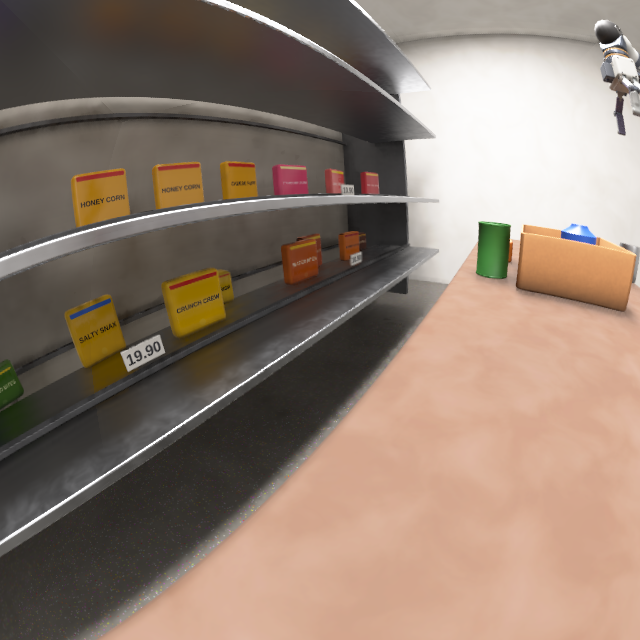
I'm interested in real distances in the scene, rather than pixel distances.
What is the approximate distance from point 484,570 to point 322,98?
4.871ft

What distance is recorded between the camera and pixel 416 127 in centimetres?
155.3

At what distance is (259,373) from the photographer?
2.293 ft

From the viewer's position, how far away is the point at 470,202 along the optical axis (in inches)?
103.92

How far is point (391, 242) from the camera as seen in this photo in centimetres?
238.7

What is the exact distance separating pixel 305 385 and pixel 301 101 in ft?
4.743

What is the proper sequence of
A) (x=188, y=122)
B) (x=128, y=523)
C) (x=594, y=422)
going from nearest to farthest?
(x=594, y=422)
(x=128, y=523)
(x=188, y=122)

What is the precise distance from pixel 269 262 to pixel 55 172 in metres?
1.348

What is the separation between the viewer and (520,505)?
0.097m

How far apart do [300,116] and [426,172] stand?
2.004 metres

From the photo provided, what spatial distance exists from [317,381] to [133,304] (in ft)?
3.384

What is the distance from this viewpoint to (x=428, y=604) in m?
0.067

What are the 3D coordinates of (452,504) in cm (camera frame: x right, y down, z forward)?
(6.2, 8.7, 10.9)

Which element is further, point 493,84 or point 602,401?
point 493,84

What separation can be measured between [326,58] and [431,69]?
2.712 metres

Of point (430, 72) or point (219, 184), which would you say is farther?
point (430, 72)

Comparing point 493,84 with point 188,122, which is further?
point 493,84

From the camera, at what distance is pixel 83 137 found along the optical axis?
29.36 inches

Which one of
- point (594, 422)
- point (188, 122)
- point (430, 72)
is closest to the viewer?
point (594, 422)

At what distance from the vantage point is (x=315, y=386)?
1.552 metres

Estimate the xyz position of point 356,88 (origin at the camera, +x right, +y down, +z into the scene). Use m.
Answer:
(0.153, -0.968, 0.950)

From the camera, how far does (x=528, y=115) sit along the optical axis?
1.884 meters

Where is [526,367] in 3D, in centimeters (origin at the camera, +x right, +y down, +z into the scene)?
(17.3, 4.0, 20.1)
